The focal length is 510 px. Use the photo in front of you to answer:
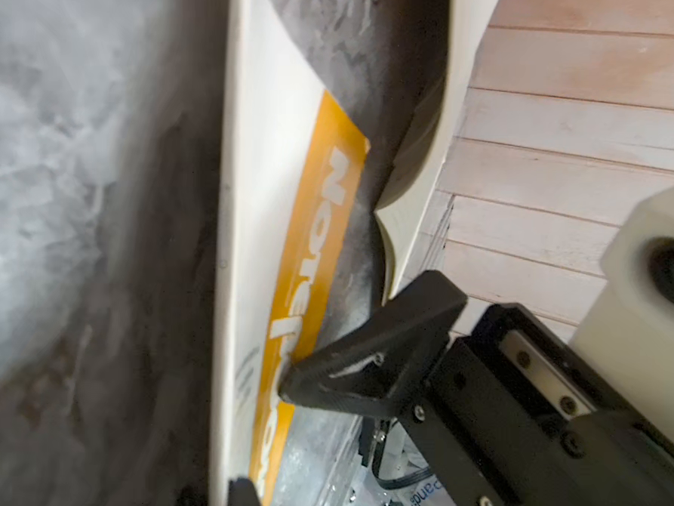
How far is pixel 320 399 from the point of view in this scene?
193 mm

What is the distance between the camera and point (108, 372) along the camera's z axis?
8.8cm

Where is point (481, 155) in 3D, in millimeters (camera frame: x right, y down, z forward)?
(186, -127, 754)

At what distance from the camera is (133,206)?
83 millimetres

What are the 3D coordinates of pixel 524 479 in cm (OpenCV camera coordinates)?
(6.3, 7.5, 20.8)

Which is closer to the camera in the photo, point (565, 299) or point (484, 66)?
point (484, 66)

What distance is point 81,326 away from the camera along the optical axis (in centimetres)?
7.7

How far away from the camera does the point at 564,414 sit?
0.206 m

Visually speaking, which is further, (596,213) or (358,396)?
(596,213)

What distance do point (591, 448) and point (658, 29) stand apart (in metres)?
0.600

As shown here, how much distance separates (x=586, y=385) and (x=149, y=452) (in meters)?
0.155

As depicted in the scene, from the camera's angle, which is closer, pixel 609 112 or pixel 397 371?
pixel 397 371

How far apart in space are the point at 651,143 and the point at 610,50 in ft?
0.375

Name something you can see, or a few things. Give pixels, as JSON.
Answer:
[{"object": "cover", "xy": [257, 192]}]

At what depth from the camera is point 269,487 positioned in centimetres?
20.4

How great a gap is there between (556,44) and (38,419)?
28.24 inches

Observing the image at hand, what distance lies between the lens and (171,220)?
96 mm

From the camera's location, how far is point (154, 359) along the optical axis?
0.102 meters
